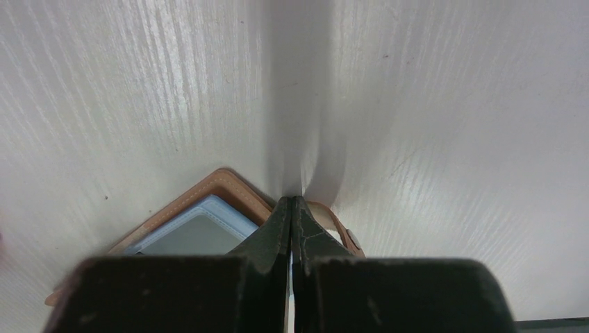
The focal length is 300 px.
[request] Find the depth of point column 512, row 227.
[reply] around 17.7 centimeters
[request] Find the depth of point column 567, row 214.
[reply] around 17.3 centimeters
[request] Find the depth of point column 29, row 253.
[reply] around 15.8 centimeters
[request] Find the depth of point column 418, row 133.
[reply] around 12.8 centimeters
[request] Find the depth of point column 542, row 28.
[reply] around 10.4 centimeters
